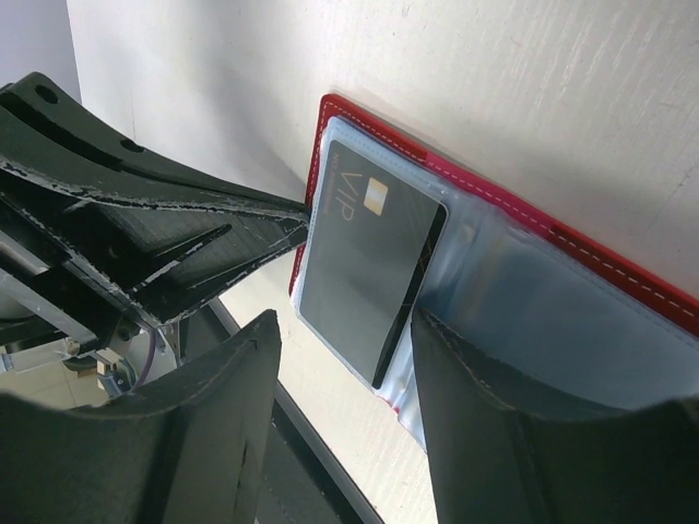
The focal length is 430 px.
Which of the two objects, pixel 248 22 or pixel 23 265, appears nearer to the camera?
pixel 23 265

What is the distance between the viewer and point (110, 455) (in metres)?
0.048

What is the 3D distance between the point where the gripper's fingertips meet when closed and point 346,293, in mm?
23

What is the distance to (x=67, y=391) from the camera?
2.537 meters

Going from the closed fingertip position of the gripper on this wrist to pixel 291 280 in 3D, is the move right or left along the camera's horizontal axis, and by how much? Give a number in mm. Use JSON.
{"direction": "left", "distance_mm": 30}

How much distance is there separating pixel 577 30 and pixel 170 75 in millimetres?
267

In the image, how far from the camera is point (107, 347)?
17.2cm

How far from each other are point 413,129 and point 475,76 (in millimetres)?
27

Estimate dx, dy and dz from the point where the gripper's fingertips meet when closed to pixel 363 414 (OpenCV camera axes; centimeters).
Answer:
(0.7, 5.2, 5.4)

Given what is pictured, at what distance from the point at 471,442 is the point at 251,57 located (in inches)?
7.71

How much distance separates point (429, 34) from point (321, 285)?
102mm

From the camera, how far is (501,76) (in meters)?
0.113

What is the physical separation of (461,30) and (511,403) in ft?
0.332

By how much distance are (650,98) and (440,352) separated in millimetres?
72

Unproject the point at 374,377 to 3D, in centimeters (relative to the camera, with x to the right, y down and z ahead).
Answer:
(0.9, 4.4, 17.2)

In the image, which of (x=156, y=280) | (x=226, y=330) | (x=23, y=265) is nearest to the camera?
(x=23, y=265)

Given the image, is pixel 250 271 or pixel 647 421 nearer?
pixel 647 421

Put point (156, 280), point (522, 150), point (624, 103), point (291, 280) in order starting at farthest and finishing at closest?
point (291, 280) > point (156, 280) > point (522, 150) > point (624, 103)

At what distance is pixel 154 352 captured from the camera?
47.3 centimetres

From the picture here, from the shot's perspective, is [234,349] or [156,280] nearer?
[234,349]

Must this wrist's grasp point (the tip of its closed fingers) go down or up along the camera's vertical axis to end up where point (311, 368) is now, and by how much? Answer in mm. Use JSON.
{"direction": "down", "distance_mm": 37}

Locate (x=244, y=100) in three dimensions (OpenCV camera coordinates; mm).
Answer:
(-55, -86, 218)

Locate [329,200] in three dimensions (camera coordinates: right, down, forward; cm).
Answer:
(-0.8, -2.6, 16.3)

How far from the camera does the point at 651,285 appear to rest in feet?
0.313

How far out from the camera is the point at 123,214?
166 mm

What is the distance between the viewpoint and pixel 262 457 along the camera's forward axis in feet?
0.381

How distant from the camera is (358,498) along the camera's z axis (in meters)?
0.226
